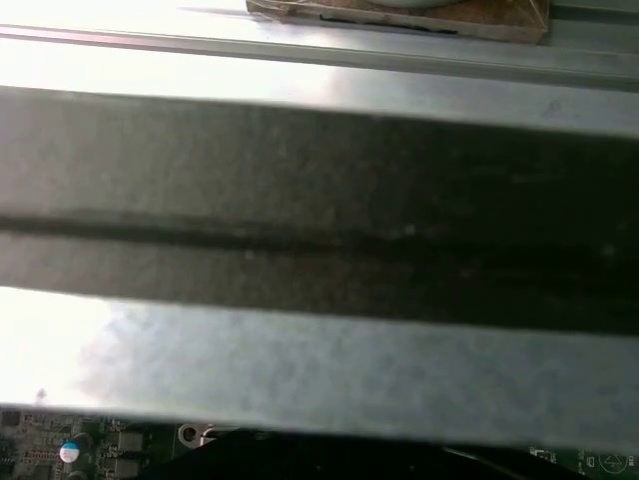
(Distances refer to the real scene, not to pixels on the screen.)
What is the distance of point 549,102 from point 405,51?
0.266ft

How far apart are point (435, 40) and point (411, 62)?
1.8 cm

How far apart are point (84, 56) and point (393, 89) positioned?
6.51 inches

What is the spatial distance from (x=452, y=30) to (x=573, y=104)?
75mm

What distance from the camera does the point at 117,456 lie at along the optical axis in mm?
160

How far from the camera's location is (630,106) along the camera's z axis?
0.208m

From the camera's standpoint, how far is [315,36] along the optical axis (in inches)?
8.30

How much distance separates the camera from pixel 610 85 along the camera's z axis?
8.33 inches

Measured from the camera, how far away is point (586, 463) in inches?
6.52

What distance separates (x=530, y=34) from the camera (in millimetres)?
207

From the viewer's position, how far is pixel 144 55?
0.686 ft

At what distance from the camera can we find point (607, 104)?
20.9 cm

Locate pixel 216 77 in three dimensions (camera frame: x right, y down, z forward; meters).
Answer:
(-0.053, -0.088, 0.208)

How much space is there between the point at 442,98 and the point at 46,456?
9.70 inches

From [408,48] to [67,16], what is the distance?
0.184 metres

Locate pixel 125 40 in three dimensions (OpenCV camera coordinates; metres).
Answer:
(-0.103, -0.109, 0.210)

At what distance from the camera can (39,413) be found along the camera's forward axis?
163 millimetres

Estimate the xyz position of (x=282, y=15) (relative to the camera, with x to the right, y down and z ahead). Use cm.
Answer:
(-1.9, -12.2, 21.0)
